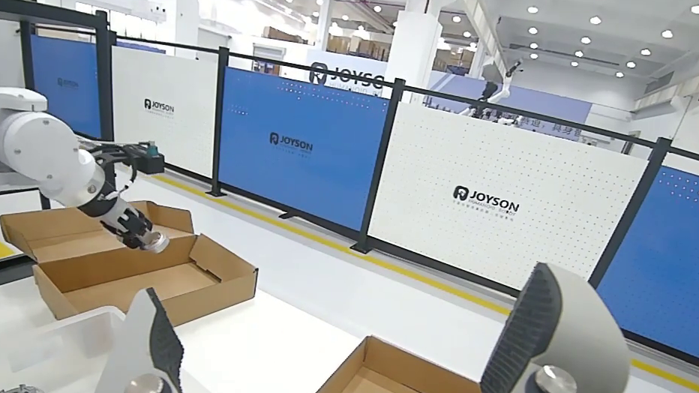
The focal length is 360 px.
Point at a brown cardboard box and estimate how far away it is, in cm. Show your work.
Pixel: (82, 271)
Edge pixels: (31, 256), (255, 269)
Size in the image = sqrt((255 - 31)^2 + (269 - 256)^2) = 224 px
True size: about 44.2 cm
Distance = focal length * true size / size in the image = 360 * 44.2 / 224 = 71.0 cm
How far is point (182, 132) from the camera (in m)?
2.044
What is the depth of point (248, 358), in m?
0.576
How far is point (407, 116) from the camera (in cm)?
148.8
